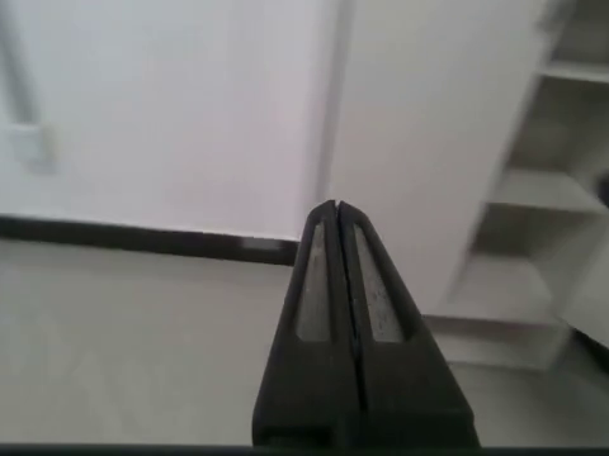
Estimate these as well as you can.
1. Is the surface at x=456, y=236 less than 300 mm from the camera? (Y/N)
N
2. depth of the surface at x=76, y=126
708 mm
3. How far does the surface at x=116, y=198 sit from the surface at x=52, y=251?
181 mm
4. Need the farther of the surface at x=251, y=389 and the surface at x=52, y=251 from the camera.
the surface at x=52, y=251
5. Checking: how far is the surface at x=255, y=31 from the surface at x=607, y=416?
872 mm
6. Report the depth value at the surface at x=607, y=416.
706 mm
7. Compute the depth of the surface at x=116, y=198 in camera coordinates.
784 mm
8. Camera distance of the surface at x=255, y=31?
634 mm
